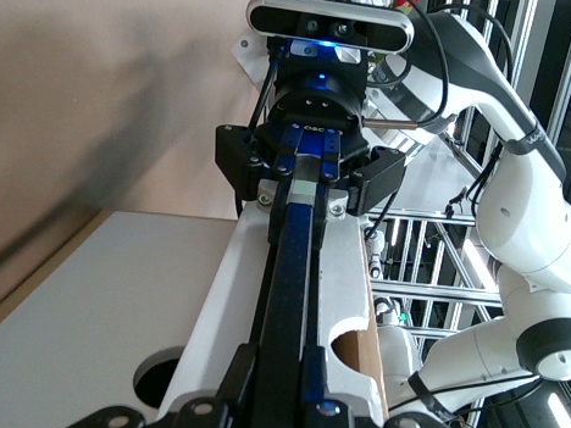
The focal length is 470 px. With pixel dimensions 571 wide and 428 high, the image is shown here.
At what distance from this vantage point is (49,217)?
0.318 metres

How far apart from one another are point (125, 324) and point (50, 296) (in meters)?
0.054

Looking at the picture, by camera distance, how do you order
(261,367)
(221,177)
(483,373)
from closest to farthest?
(261,367) → (483,373) → (221,177)

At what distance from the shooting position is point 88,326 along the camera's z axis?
259 mm

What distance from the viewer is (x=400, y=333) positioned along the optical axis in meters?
0.875

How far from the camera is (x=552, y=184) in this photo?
522mm

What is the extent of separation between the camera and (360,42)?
319 millimetres

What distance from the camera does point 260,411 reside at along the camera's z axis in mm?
128

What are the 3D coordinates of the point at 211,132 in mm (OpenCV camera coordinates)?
(-118, -133, 765)

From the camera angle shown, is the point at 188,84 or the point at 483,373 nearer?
the point at 188,84

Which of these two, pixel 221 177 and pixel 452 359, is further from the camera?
pixel 221 177

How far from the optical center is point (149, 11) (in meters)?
0.448

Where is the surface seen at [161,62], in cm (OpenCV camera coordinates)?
(-12.9, -15.9, 49.4)

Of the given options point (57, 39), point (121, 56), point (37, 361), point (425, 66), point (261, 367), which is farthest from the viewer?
point (425, 66)

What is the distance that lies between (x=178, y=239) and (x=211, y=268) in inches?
1.90

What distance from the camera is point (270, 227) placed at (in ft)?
0.769

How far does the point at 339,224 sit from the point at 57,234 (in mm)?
197

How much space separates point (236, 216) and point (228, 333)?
903 mm

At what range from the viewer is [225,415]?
0.118m

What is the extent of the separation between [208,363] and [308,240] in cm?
6.4

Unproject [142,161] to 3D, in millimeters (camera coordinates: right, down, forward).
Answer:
(-142, -53, 474)

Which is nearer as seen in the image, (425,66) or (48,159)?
(48,159)

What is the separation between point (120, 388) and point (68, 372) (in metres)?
0.028
